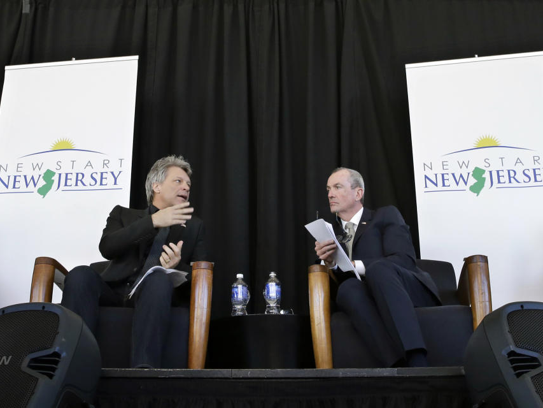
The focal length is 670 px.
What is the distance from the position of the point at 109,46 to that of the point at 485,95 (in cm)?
231

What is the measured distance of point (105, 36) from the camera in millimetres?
4286

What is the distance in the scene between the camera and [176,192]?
9.71 ft

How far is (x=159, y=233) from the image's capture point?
9.28 feet

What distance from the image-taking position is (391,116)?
398 centimetres

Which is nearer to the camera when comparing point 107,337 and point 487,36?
point 107,337

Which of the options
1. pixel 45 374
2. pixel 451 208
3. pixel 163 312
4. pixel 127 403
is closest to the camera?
pixel 45 374

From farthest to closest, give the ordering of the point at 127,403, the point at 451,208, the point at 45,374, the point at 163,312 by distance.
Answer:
the point at 451,208 → the point at 163,312 → the point at 127,403 → the point at 45,374

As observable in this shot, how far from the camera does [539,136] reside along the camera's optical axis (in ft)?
11.7

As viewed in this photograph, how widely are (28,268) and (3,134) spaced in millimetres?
827

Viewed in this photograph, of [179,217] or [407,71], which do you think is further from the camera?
[407,71]

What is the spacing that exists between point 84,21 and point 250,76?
117 cm

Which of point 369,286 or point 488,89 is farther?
point 488,89

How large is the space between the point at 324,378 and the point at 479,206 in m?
2.09

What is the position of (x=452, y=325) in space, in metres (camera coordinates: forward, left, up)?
(2.45, -0.66, -0.44)

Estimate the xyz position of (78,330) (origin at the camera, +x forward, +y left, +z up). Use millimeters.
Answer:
(1466, 422, -276)

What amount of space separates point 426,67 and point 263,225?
1.28m

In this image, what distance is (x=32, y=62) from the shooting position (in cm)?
426

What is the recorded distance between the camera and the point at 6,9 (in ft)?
14.4

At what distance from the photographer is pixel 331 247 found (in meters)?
2.56

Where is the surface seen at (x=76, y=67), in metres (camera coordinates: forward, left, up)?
(3.94, 1.15, 0.80)

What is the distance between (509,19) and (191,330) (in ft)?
9.47

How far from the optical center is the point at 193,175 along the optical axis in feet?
13.1
